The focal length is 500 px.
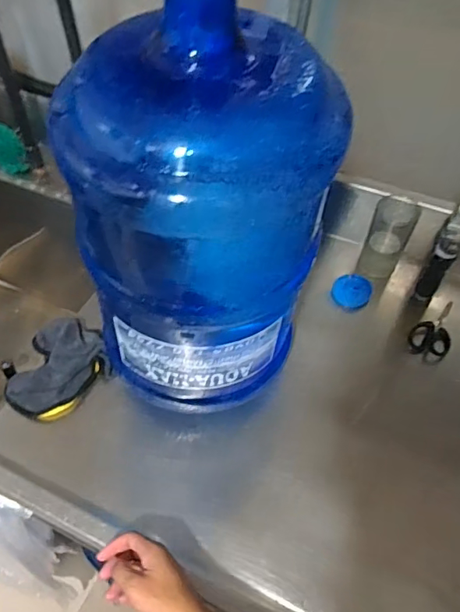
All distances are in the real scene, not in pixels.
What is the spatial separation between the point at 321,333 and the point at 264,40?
50.9 cm

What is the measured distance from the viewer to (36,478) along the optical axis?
57.0 centimetres

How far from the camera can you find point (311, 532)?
0.57 metres

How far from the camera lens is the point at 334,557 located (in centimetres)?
55.2

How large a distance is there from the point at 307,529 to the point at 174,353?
10.61 inches

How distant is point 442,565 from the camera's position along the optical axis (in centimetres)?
56.2

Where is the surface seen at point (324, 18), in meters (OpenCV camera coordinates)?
(0.119, -0.374, 0.774)

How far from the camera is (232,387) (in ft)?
1.97

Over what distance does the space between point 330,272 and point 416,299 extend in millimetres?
135

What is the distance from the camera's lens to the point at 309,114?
442 mm

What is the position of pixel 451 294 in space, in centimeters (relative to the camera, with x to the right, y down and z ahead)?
(33.4, -0.4, 83.0)

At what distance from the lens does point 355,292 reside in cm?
78.1

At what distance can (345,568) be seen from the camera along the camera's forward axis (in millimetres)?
540

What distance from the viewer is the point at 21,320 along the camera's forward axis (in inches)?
46.26

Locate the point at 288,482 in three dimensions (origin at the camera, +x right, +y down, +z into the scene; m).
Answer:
(0.072, 0.234, 0.629)

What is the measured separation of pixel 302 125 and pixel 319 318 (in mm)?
451
